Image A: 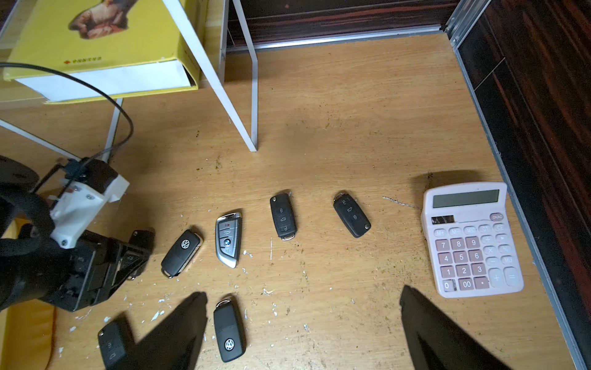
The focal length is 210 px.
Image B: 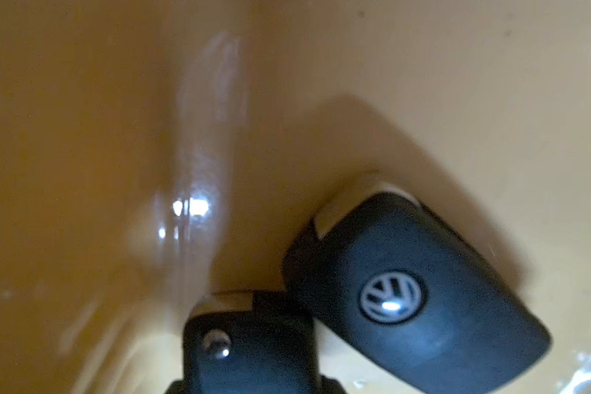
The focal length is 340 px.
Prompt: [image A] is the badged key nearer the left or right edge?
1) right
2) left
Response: 2)

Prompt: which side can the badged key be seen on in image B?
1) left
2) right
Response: 2)

